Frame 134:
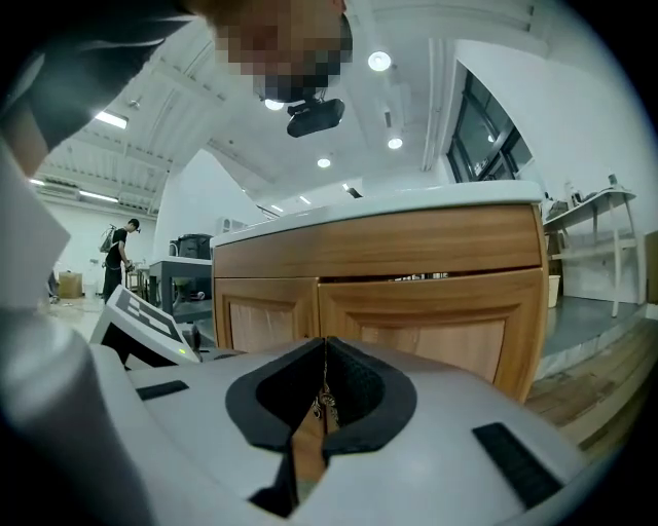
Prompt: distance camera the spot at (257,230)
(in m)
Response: 0.25 m

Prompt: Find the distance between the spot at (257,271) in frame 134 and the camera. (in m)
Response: 0.24 m

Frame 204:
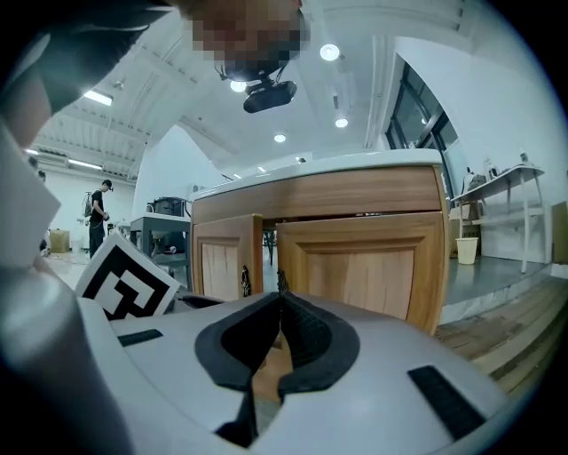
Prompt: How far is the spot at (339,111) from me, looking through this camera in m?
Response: 4.14 m

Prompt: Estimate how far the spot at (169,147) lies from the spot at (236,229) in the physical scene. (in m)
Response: 4.15 m

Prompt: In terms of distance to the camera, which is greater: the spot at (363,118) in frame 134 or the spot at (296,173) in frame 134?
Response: The spot at (296,173) in frame 134

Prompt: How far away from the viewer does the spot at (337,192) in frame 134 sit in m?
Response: 7.06 m

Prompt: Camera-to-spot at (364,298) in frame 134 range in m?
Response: 0.17 m

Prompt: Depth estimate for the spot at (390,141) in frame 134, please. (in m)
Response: 4.43 m

